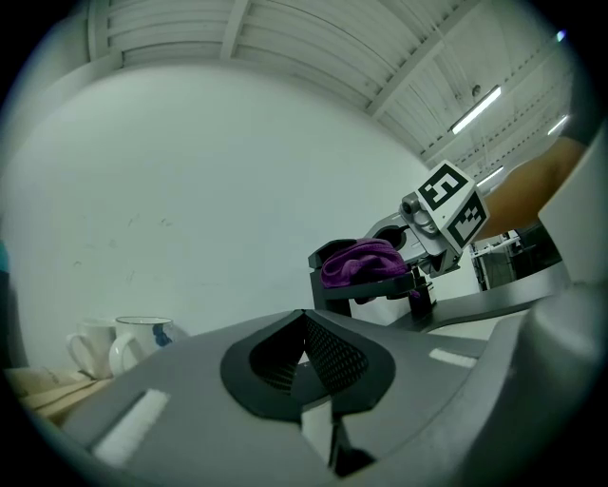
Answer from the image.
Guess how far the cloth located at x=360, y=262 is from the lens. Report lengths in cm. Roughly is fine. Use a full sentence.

The distance between the lens and the cloth located at x=360, y=262 is 15 cm.

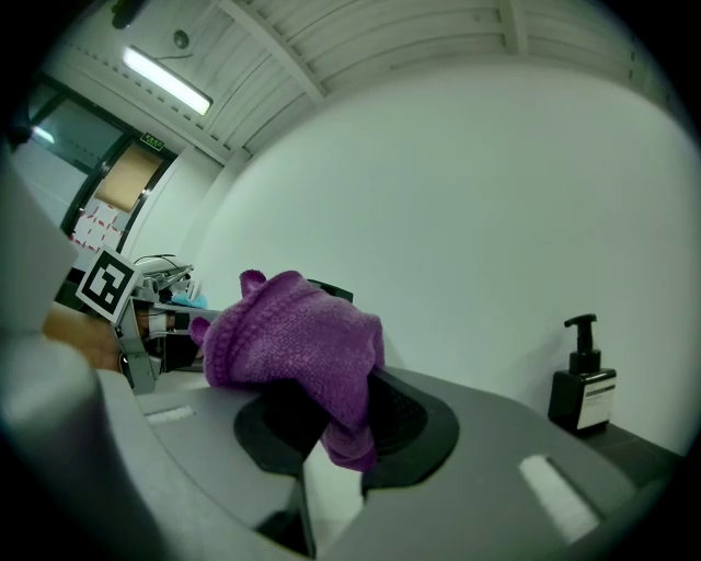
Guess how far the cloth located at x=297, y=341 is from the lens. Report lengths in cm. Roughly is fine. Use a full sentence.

The distance between the lens and the cloth located at x=297, y=341 is 8 cm.

